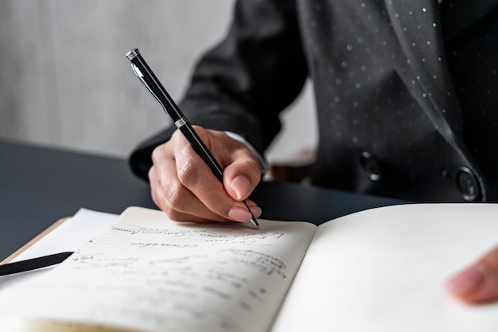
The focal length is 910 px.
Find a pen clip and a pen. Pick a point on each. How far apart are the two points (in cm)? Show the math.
Pen clip: pixel (148, 86), depth ≈ 57.3 cm
Pen: pixel (176, 115), depth ≈ 58.2 cm
Gap across the image ≈ 2.5 cm
Depth gap = 58.2 - 57.3 = 0.9 cm
Total distance = √(gap across the image² + depth gap²) = √(2.5² + 0.9²) = 2.7 cm
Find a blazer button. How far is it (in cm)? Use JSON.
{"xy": [467, 184], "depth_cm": 66.5}
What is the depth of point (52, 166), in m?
0.78
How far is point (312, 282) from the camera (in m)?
0.49
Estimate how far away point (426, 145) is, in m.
0.71
